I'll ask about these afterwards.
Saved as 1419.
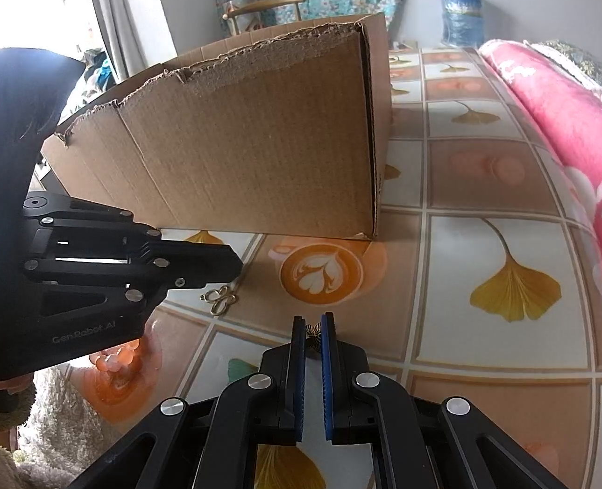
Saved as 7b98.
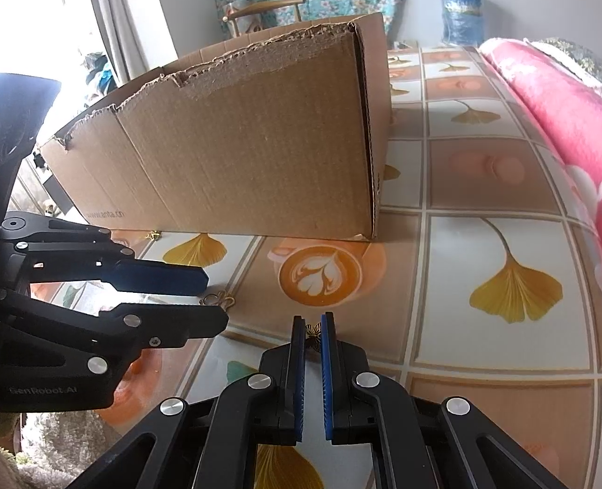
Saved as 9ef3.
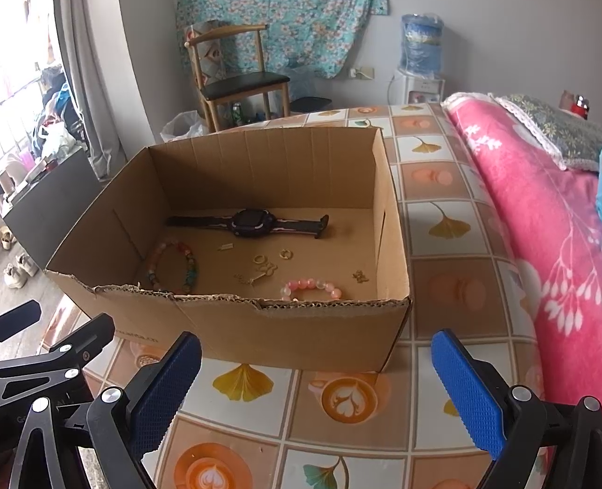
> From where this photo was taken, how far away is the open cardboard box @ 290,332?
16.6 cm
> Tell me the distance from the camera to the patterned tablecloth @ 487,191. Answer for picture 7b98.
15.6 cm
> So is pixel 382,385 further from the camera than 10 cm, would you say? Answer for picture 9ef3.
yes
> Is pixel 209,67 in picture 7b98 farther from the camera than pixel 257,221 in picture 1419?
no
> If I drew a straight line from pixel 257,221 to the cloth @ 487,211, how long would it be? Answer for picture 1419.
14.1 cm
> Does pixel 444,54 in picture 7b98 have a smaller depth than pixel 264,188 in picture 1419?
no
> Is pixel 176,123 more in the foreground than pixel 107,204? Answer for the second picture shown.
yes
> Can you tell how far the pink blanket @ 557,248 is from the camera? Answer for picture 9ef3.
24.6 cm
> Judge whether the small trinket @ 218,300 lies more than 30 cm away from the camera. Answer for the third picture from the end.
no
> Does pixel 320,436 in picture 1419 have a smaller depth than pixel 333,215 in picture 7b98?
yes
